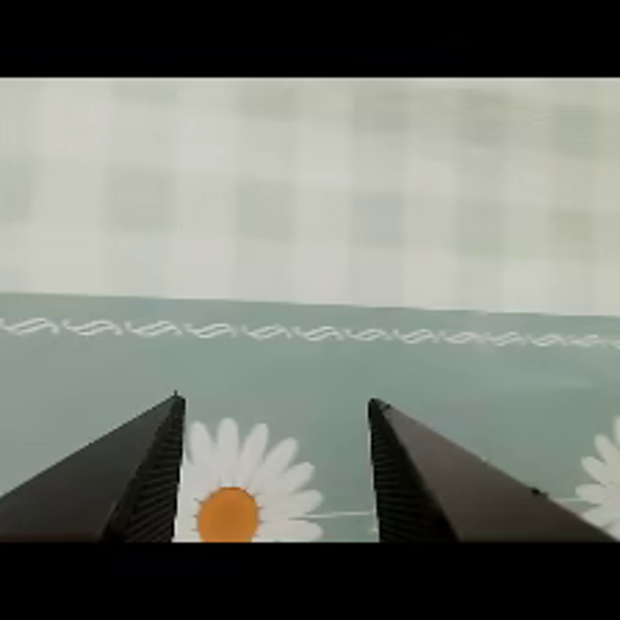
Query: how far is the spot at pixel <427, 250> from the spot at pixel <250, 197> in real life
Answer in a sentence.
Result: The distance is about 12.4 cm.
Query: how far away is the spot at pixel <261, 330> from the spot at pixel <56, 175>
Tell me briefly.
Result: Estimated: 14.8 cm.
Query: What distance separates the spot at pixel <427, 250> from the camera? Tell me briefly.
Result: Somewhere near 44.3 cm.
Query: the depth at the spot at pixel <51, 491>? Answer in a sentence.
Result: I'd say 8.0 cm.
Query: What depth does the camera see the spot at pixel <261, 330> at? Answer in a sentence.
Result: It's 40.6 cm away.
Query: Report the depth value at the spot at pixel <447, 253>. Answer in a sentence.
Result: It's 44.8 cm away.
